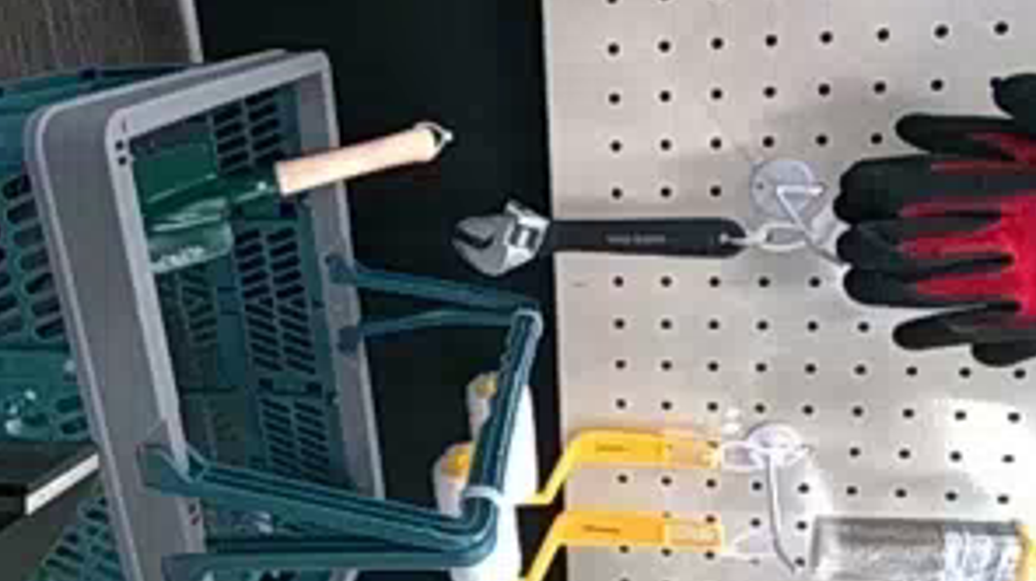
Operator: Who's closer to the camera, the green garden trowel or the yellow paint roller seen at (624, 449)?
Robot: the green garden trowel
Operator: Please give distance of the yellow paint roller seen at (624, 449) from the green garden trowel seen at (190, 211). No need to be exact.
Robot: 12 inches
